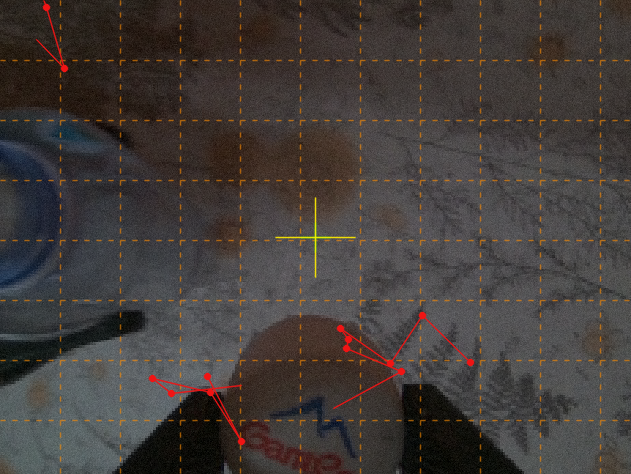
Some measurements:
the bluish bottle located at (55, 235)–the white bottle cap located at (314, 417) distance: 0.062 meters
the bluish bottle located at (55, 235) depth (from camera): 0.104 meters
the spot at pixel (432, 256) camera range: 0.255 meters
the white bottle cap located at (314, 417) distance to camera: 0.086 meters
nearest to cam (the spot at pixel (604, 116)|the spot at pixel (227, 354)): the spot at pixel (604, 116)
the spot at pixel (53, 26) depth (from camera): 0.289 meters
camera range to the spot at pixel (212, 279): 0.276 meters
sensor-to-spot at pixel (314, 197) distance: 0.264 meters
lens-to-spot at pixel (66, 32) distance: 0.288 meters
